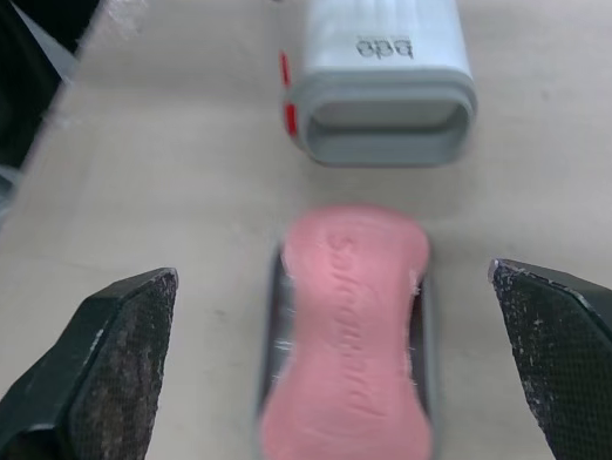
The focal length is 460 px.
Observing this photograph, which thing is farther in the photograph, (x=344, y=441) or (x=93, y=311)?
(x=344, y=441)

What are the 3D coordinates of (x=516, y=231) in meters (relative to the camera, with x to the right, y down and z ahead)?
(0.079, 0.001, 0.172)

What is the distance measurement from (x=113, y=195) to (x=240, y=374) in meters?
0.09

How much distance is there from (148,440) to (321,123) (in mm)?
130

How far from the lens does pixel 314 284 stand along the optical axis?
0.472 feet

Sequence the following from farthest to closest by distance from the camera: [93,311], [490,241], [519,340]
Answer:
1. [490,241]
2. [519,340]
3. [93,311]

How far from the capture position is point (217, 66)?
8.71 inches

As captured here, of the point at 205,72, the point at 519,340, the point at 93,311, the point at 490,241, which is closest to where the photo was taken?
the point at 93,311

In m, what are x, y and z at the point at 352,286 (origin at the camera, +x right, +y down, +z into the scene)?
(0.014, 0.018, 0.142)

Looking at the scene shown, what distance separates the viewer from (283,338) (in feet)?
0.51

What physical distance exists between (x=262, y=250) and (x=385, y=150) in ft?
0.21

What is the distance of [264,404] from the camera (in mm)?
147

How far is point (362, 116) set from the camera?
0.17 metres

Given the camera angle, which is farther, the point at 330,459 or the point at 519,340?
the point at 330,459

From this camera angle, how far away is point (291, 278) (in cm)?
15.0

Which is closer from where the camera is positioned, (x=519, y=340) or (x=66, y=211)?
(x=519, y=340)

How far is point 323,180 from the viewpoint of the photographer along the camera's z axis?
0.19 meters

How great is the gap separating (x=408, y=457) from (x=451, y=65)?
129 mm

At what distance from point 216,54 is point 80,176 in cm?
8.7

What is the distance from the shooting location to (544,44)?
0.704 feet

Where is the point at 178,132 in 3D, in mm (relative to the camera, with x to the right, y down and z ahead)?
(-56, -43, 204)

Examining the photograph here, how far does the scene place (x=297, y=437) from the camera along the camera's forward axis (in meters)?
0.13
